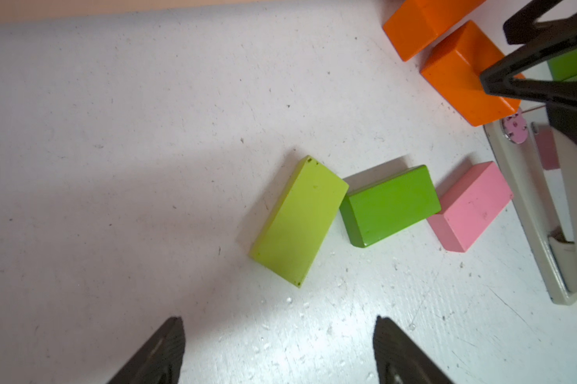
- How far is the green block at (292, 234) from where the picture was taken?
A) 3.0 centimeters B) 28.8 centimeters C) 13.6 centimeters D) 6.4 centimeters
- C) 13.6 centimeters
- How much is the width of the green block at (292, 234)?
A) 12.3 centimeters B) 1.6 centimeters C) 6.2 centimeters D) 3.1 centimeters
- D) 3.1 centimeters
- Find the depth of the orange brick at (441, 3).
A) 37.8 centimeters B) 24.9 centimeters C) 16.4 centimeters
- C) 16.4 centimeters
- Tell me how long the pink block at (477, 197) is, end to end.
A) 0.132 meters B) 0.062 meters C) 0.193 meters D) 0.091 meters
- B) 0.062 meters
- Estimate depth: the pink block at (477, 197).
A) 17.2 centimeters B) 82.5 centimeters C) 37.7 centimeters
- A) 17.2 centimeters
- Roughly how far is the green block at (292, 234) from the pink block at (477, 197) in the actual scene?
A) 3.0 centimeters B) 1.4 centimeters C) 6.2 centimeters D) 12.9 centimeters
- D) 12.9 centimeters
